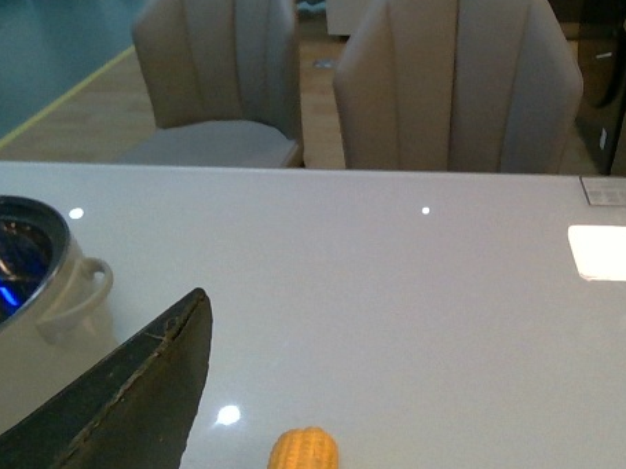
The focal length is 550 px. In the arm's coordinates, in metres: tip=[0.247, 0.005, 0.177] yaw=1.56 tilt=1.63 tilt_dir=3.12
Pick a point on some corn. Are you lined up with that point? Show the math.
Corn: pixel (303, 464)
Going straight down, the gripper lands: below the picture
Gap right in the picture ≈ -0.078 m
Gap up in the picture ≈ 0.176 m
Picture right, in the arm's axes = (cos(yaw), sin(yaw)) = (cos(1.56), sin(1.56)) = (0.011, 1.000)
Picture up, in the arm's axes = (-sin(yaw), cos(yaw)) = (-1.000, 0.011)
Move = gap right * picture right + gap up * picture up = -0.078 * (0.011, 1.000) + 0.176 * (-1.000, 0.011) = (-0.177, -0.076) m
Goal = tip + move = (0.247, 0.005) + (-0.177, -0.076) = (0.070, -0.071) m
Distance to move = sqrt((-0.177)^2 + (-0.076)^2) = 0.193 m
Lined up (within 0.02 m)? 0.193 >= 0.02, so no
